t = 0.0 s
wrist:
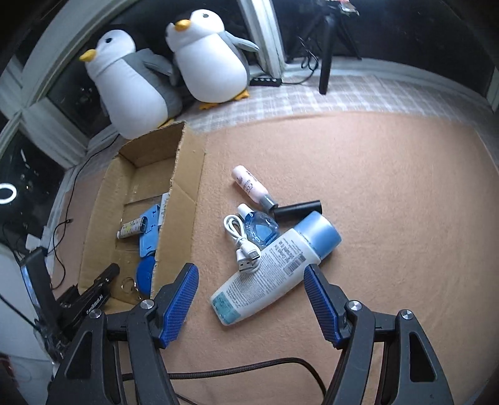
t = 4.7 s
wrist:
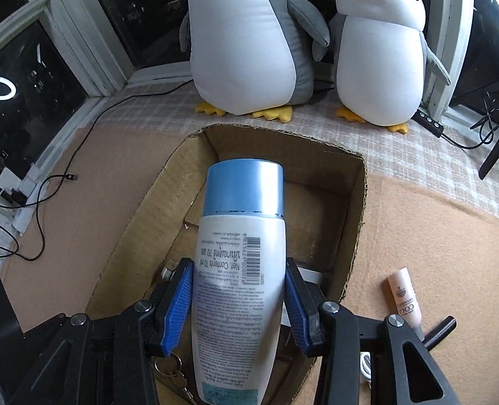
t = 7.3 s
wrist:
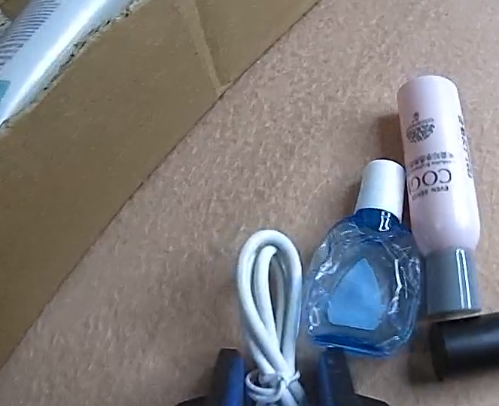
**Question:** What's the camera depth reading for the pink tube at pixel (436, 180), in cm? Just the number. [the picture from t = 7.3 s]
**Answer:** 11.9

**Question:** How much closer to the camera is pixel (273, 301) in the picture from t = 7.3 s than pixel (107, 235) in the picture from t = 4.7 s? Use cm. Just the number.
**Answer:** 12.7

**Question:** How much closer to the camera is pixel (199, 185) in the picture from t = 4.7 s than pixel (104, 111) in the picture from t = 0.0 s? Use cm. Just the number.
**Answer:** 7.3

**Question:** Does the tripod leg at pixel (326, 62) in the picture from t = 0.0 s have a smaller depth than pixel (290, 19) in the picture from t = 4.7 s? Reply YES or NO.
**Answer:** NO

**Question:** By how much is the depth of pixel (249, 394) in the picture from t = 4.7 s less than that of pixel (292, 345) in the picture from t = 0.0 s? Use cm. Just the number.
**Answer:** 7.4

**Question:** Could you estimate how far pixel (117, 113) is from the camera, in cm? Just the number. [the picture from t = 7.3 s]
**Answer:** 11.7

